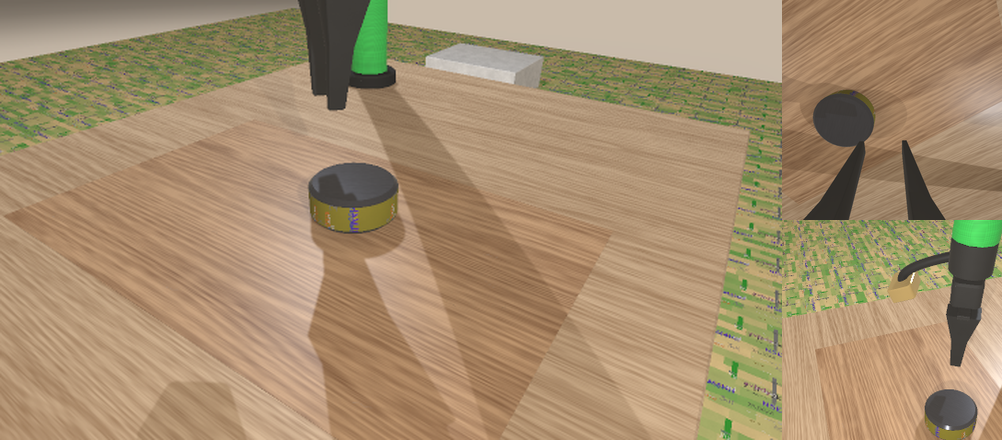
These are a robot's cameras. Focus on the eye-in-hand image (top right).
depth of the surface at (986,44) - 7.3 inches
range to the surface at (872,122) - 7.4 inches
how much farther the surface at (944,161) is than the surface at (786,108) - 2.0 inches
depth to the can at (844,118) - 7.1 inches
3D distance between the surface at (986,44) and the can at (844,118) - 9.2 inches
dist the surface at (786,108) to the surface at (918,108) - 8.4 inches
